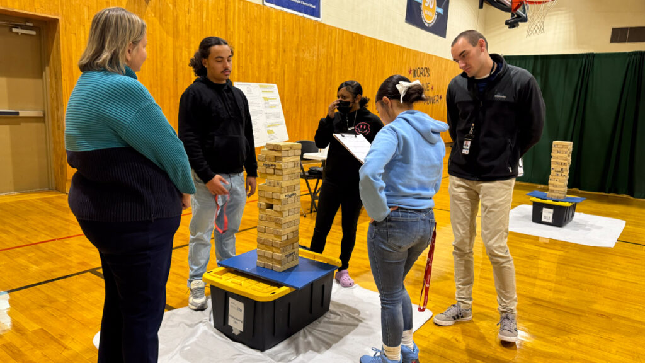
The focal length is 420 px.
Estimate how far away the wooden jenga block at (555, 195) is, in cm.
550.4
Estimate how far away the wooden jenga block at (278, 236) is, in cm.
247.7
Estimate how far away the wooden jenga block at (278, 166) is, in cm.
244.2
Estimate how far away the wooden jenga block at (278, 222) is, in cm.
250.2
